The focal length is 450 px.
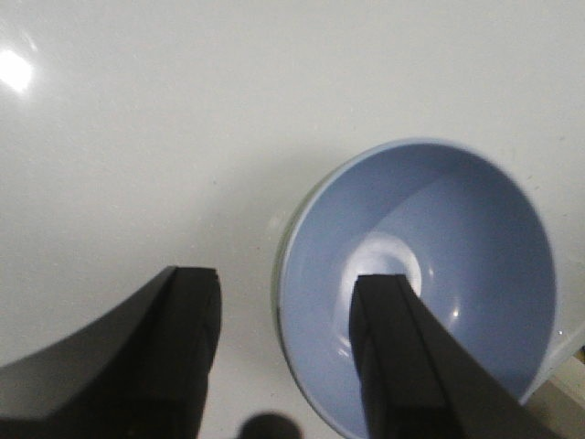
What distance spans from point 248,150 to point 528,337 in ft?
0.565

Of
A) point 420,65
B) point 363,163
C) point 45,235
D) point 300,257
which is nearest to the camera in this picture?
point 363,163

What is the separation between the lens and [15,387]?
68mm

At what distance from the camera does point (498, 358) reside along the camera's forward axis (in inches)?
8.63

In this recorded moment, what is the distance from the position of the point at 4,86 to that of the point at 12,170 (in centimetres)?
4.6

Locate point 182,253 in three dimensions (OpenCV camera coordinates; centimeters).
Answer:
(-6.2, 3.1, 25.3)

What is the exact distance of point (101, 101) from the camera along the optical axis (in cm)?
25.2

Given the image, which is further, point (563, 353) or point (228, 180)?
point (563, 353)

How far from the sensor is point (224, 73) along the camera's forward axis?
0.855 feet

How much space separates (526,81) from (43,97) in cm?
28.6

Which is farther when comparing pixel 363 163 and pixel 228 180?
pixel 228 180

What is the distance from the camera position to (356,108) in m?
0.269

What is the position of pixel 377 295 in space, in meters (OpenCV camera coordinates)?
(0.019, 0.022, 0.104)

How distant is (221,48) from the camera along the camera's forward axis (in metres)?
0.261

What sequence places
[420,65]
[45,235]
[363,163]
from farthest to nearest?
[420,65] > [45,235] > [363,163]

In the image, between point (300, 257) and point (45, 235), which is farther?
point (45, 235)

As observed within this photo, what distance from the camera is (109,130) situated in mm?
252

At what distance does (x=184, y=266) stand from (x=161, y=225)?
2.7 centimetres

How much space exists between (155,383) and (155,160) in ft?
0.629

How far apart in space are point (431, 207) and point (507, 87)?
10.2 cm

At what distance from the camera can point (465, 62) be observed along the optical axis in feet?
0.913

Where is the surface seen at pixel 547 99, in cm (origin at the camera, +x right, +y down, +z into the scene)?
(16.0, -6.3, 28.4)

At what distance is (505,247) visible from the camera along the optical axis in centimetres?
22.4
